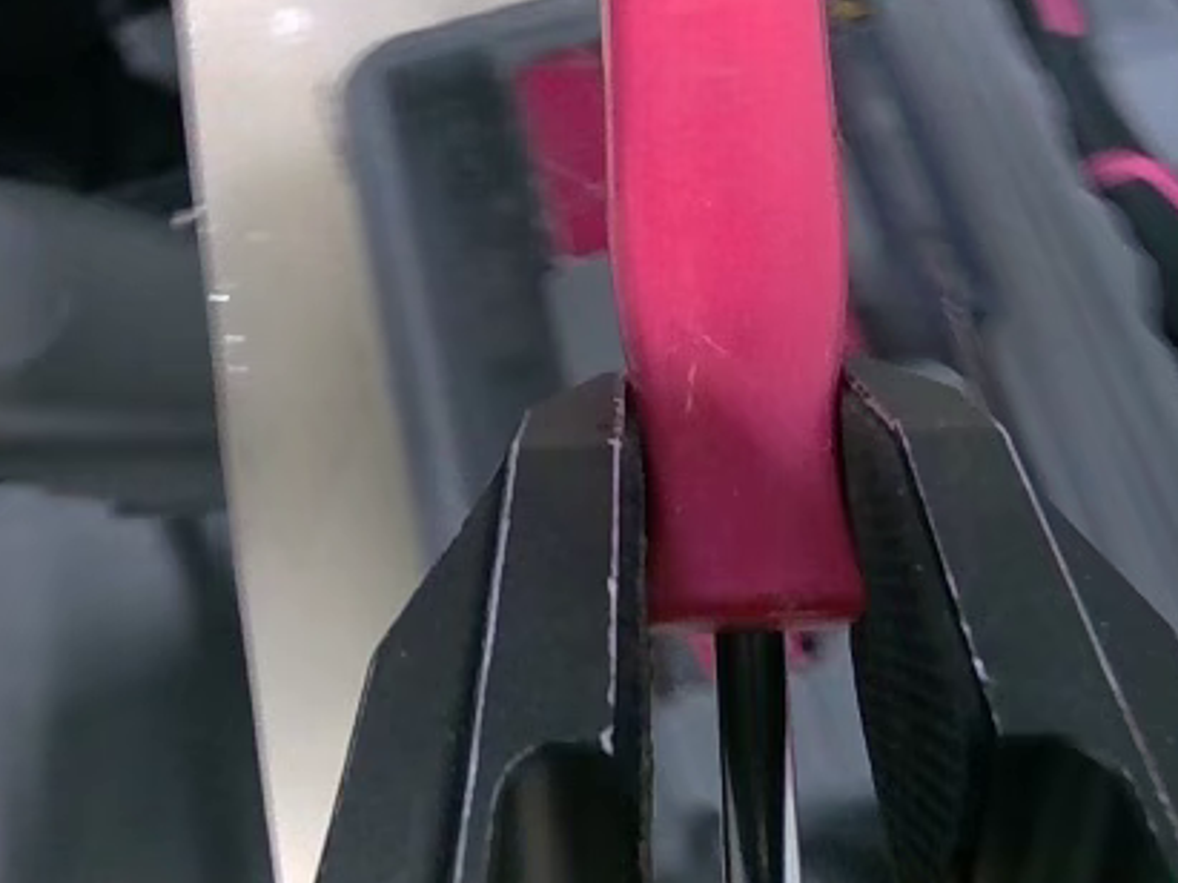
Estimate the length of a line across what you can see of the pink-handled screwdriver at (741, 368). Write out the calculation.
True span ≈ 1.8 cm
Opposite edges: (629, 378), (840, 361)
Span in pixels = √((840 − 629)² + (378 − 361)²) = 212 px
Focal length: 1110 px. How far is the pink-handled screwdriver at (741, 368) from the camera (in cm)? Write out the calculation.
Depth = focal length × true span / span in pixels = 1110 × 1.8 / 212 = 9.4 cm
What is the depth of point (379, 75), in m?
0.221
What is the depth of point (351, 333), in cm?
21.9
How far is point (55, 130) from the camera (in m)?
0.843
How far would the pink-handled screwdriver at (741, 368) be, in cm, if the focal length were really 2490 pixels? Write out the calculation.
Depth = focal length × true span / span in pixels = 2490 × 1.8 / 212 = 21.1 cm
